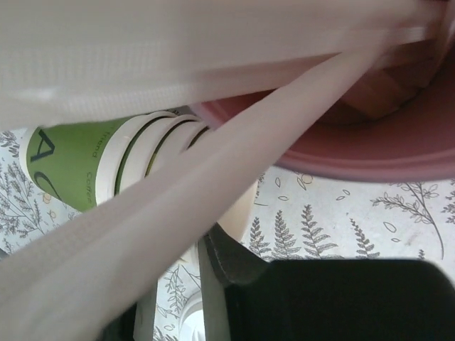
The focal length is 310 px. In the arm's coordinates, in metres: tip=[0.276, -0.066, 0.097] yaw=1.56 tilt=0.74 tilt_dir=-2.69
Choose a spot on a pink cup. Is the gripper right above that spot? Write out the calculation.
Pink cup: pixel (421, 145)
Where the gripper would land: (227, 173)
Offset right in the image ~ 0.081 m
Offset up in the image ~ 0.043 m
Image right, in the arm's axes = (cos(yaw), sin(yaw)) = (cos(1.56), sin(1.56)) = (0.011, 1.000)
Image up, in the arm's axes = (-sin(yaw), cos(yaw)) = (-1.000, 0.011)
Move = offset right * image right + offset up * image up = 0.081 * (0.011, 1.000) + 0.043 * (-1.000, 0.011) = (-0.042, 0.081) m
New position = tip + move = (0.276, -0.066) + (-0.042, 0.081) = (0.234, 0.015) m
Length of the move = sqrt((-0.042)**2 + 0.081**2) = 0.091 m
Lined up (within 0.02 m)? 0.091 >= 0.02, so no
